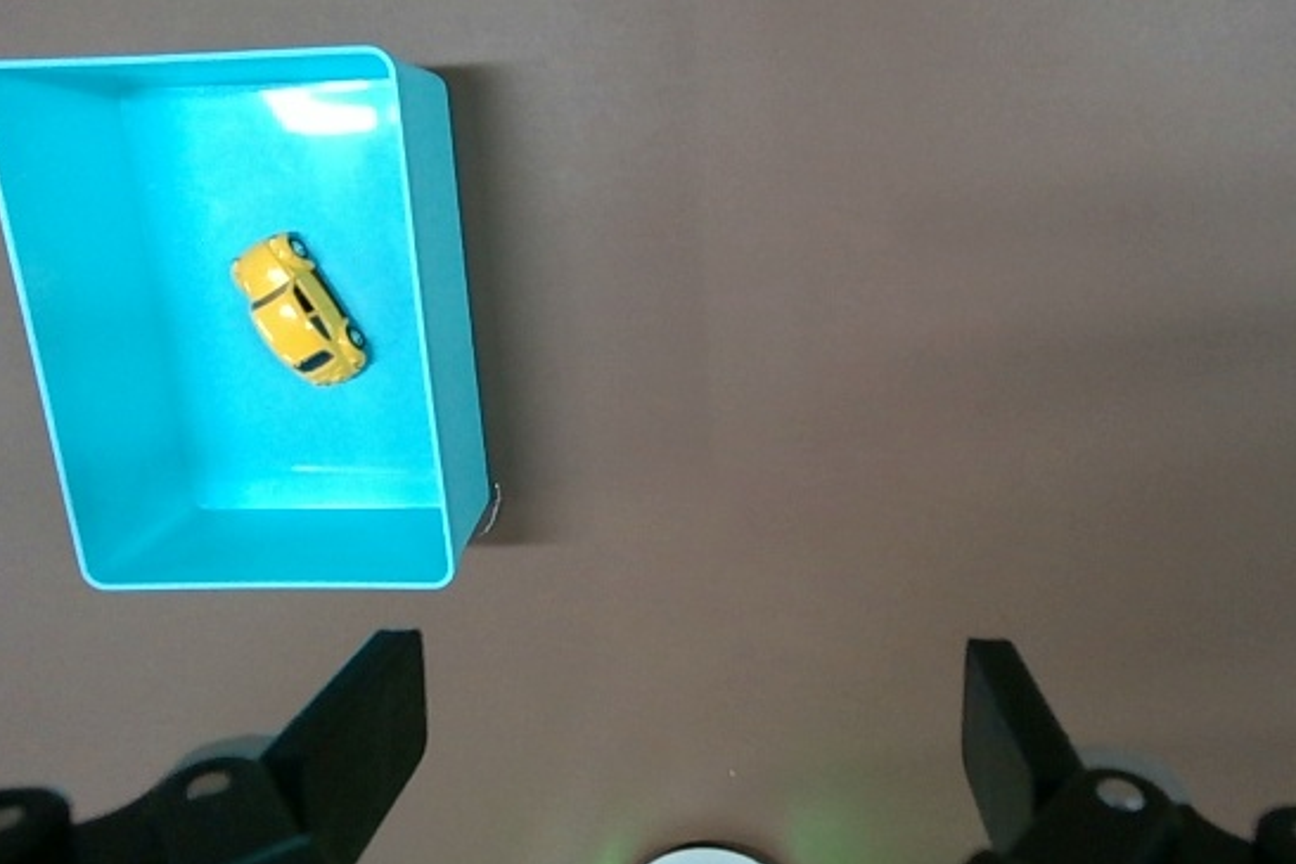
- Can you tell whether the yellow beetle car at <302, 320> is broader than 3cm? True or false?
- true
